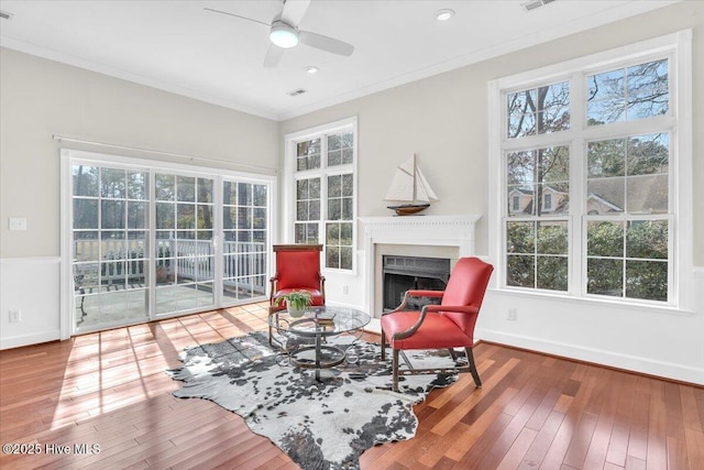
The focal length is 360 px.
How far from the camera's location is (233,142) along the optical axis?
5.46 metres

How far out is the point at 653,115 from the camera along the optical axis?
3.07 meters

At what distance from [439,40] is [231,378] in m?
3.67

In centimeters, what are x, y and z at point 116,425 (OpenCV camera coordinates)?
(-146, 118, 224)

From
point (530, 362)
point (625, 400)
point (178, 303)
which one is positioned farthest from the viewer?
point (178, 303)

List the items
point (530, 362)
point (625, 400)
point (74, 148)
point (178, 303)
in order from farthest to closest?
point (178, 303) > point (74, 148) > point (530, 362) > point (625, 400)

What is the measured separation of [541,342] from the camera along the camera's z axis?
3.51m

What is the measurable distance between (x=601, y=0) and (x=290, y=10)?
2550 mm

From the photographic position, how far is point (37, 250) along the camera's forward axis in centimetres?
378

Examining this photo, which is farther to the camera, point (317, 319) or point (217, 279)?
point (217, 279)

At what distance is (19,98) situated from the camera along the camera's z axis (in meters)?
3.66

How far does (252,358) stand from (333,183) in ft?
9.50

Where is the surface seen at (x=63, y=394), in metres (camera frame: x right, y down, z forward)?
(-2.11, 1.17, 2.65)

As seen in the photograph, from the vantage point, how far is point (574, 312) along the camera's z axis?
3.35 metres

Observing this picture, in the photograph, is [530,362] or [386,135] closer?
[530,362]

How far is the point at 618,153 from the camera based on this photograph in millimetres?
3227

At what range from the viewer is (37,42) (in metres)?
3.63

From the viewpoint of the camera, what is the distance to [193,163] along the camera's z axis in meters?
5.02

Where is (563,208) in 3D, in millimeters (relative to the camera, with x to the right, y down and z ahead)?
(2044, -255, 3494)

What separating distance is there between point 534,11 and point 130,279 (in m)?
5.20

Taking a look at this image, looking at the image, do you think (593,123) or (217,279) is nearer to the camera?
(593,123)

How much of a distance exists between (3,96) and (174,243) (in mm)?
2245

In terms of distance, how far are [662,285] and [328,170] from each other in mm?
4067
